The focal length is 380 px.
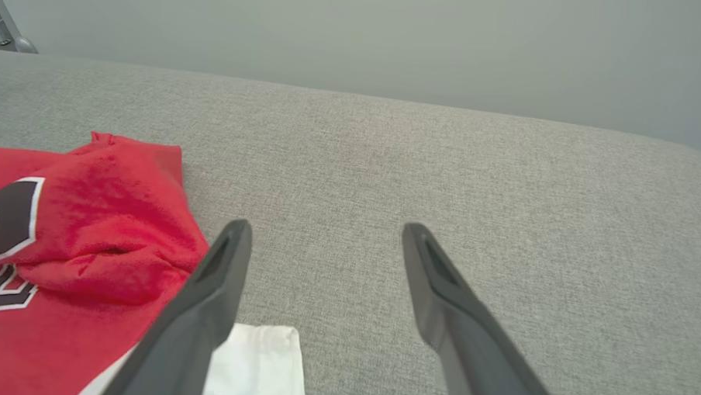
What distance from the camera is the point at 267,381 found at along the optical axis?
166 mm

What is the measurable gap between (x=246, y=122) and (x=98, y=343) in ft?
0.660

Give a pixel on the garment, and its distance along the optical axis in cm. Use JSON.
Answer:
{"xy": [138, 220], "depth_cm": 18.1}

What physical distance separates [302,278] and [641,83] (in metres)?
0.502

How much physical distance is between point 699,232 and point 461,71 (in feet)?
1.075

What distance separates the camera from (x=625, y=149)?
1.130ft

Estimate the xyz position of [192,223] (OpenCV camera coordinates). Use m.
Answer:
(-0.081, 0.014, 0.189)

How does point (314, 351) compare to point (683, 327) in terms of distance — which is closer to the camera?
point (314, 351)

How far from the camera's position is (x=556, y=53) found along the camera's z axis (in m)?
0.483

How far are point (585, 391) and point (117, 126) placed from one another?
0.350 metres

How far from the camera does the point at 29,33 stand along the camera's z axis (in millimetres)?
653

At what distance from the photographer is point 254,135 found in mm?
300

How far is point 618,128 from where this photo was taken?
0.531 meters

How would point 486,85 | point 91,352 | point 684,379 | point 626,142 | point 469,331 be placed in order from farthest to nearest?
1. point 486,85
2. point 626,142
3. point 684,379
4. point 91,352
5. point 469,331

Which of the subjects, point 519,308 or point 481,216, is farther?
point 481,216

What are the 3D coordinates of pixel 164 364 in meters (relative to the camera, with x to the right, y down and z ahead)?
(-0.032, 0.029, 0.062)

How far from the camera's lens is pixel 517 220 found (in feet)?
0.849

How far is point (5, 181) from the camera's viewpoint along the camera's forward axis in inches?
6.73
